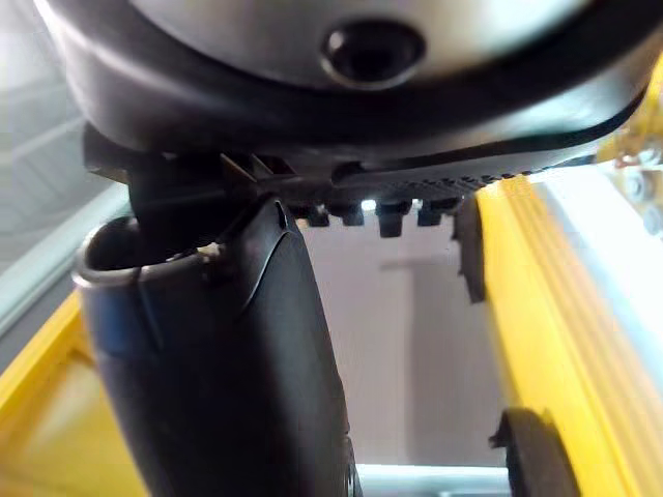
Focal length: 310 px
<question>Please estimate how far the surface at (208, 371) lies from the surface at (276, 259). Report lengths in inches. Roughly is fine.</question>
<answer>approx. 1 inch</answer>
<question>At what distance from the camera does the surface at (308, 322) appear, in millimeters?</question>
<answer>approx. 76 millimeters</answer>
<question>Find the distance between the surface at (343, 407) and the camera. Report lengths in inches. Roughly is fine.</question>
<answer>approx. 4 inches</answer>
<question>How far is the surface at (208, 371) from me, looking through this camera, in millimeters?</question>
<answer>approx. 55 millimeters</answer>
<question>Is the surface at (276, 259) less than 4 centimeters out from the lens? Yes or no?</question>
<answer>no</answer>
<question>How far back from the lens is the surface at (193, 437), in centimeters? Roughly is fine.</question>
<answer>approx. 6 centimeters</answer>
